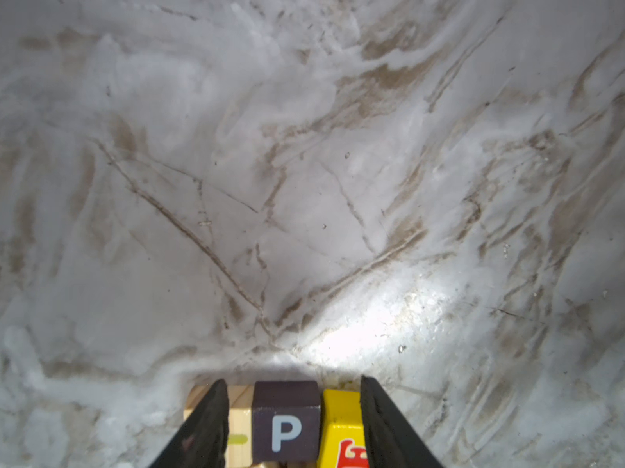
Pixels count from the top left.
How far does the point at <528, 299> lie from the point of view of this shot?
0.133 metres
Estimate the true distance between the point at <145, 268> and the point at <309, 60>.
0.104 metres
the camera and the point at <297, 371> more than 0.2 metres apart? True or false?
false
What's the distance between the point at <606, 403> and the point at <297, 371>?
0.170 metres
